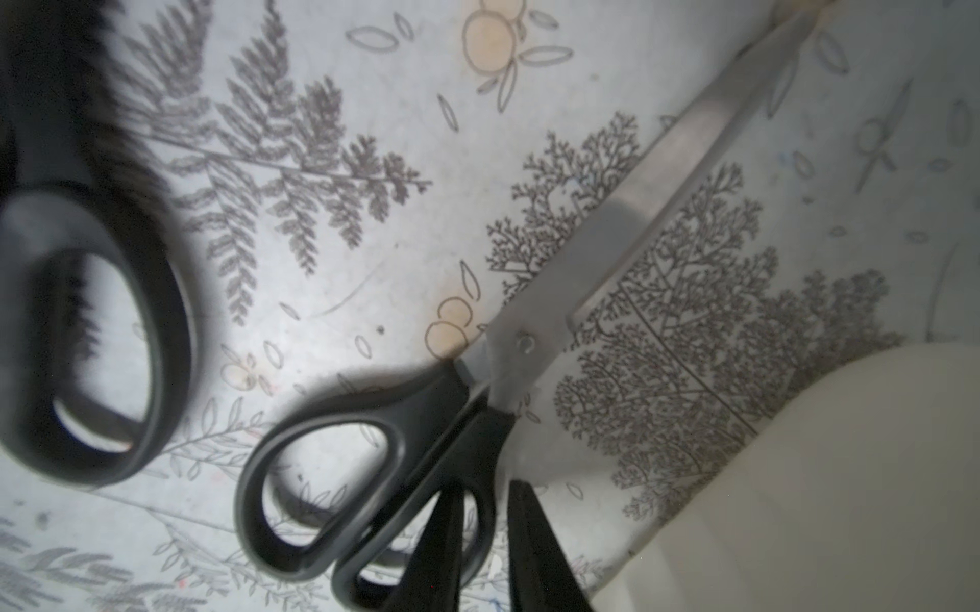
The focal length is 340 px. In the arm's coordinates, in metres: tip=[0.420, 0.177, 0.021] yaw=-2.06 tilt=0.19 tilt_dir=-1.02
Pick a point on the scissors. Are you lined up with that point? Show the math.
Scissors: at (444, 417)
Going straight down, the gripper lands at: (487, 501)
Error right in the image ≈ -0.011 m
Error up in the image ≈ 0.027 m
Image right, in the arm's axes = (cos(yaw), sin(yaw)) = (cos(-2.06), sin(-2.06)) = (-0.470, -0.883)
Image up, in the arm's axes = (-sin(yaw), cos(yaw)) = (0.883, -0.470)
Move = error right · image right + error up · image up = -0.011 · (-0.470, -0.883) + 0.027 · (0.883, -0.470) = (0.029, -0.003) m
New position = tip + move = (0.420, 0.177) + (0.029, -0.003) = (0.449, 0.174) m
Length of the move = √(0.029² + (-0.003)²) = 0.029 m
Lined up (within 0.02 m)? 0.029 ≥ 0.02, so no
